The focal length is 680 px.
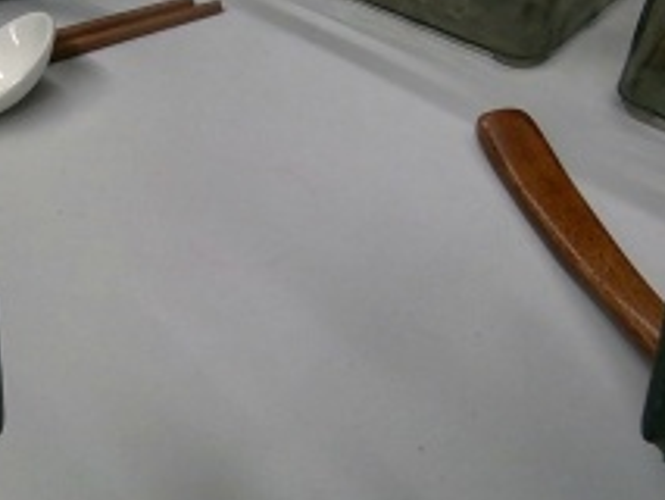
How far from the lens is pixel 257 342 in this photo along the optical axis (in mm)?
167

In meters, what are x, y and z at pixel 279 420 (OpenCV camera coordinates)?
(-0.012, 0.038, 0.153)

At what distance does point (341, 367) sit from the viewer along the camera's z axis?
16.1cm

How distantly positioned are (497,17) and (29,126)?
0.527ft

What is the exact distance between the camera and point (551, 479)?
0.466 feet

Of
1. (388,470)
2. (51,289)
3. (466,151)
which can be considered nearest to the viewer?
(388,470)

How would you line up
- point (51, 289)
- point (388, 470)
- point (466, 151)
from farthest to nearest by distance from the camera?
point (466, 151), point (51, 289), point (388, 470)

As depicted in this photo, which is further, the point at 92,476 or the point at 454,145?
the point at 454,145

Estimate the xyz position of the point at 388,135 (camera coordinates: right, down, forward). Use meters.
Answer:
(0.016, -0.035, 0.211)

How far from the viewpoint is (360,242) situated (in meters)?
0.185

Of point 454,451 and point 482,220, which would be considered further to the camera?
point 482,220

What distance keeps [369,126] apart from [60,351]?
0.113 meters

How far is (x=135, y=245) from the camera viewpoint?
0.620ft

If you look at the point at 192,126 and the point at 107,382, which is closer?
the point at 107,382

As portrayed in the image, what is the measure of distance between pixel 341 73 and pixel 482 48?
0.047 metres

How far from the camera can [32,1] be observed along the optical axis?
0.284 m

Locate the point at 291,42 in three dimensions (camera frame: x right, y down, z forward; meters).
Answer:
(-0.015, -0.076, 0.247)

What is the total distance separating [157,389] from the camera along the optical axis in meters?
0.160

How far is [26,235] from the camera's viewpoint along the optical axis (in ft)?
0.637

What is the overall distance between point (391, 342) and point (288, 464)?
0.126 feet

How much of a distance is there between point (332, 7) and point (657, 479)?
0.627 ft

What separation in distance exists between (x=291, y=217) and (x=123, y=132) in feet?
0.237

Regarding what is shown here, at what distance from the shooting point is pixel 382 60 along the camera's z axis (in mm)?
235
